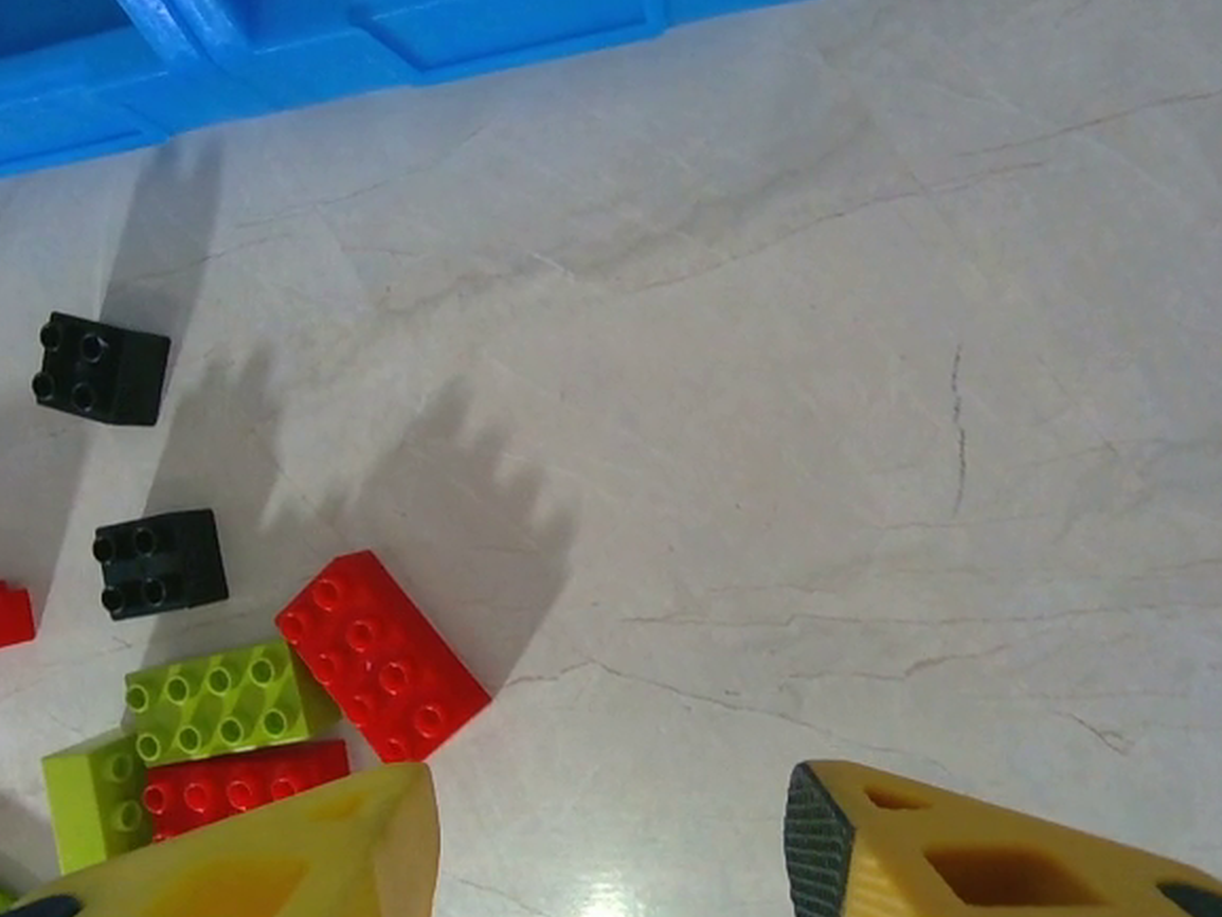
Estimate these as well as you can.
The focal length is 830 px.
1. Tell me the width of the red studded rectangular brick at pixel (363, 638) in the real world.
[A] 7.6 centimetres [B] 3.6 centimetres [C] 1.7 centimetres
[B] 3.6 centimetres
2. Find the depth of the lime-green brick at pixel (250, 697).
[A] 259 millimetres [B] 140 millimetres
[A] 259 millimetres
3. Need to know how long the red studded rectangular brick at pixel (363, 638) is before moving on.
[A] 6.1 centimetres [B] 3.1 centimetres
[A] 6.1 centimetres
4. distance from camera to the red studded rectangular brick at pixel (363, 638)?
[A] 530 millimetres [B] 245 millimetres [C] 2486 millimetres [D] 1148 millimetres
[B] 245 millimetres
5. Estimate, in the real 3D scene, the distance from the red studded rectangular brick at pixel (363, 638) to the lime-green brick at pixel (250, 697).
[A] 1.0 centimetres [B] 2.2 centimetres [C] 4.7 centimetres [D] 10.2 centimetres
[C] 4.7 centimetres
